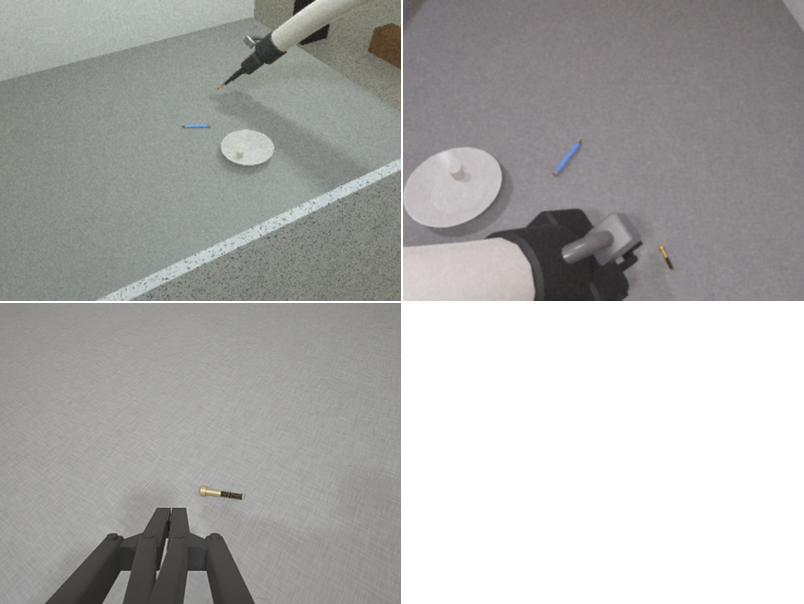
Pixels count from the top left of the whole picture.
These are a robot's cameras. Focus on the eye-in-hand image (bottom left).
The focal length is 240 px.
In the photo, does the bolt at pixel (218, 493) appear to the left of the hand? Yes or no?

No.

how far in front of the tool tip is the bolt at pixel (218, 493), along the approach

4.9cm.

